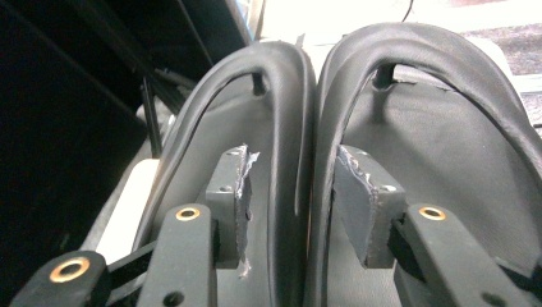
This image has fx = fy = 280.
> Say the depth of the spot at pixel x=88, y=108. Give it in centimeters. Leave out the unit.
109.6
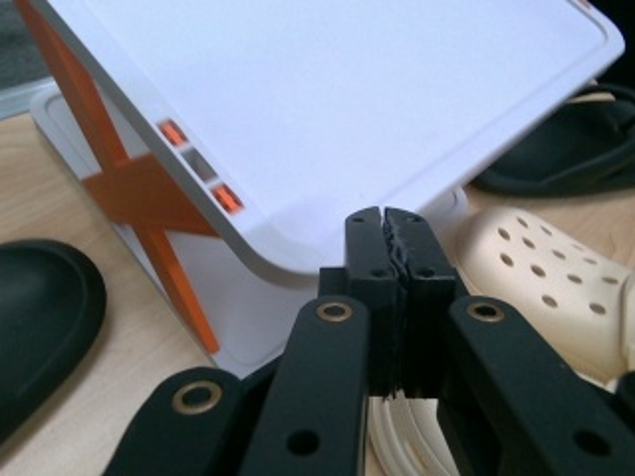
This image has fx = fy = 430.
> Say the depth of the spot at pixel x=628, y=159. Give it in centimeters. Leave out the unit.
38.0
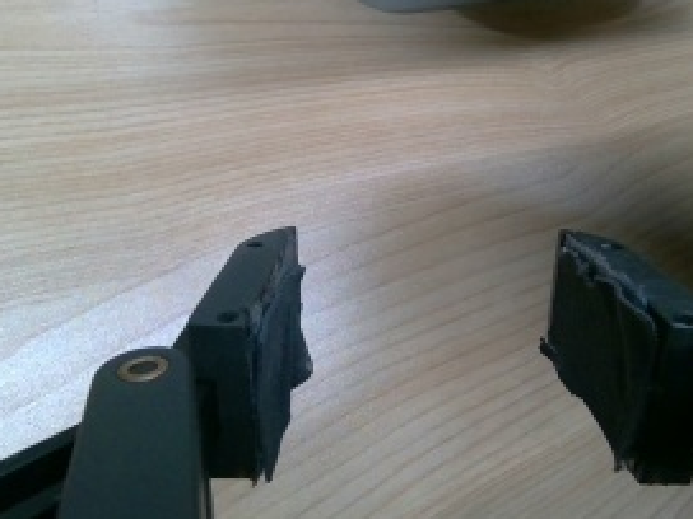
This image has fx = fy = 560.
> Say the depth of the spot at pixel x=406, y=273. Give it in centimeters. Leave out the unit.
18.0
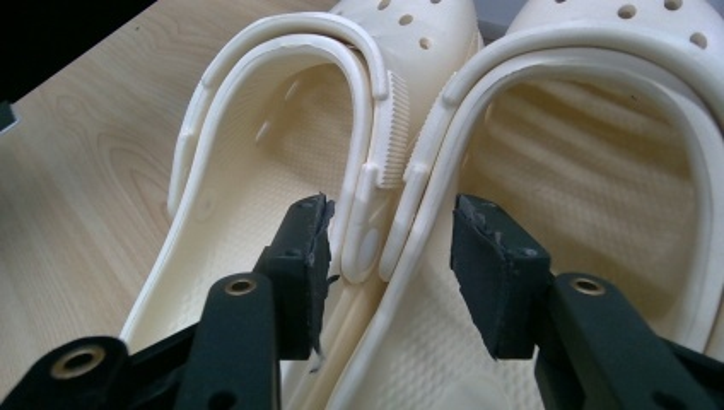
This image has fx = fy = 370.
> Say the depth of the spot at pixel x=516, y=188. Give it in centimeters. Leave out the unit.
18.6
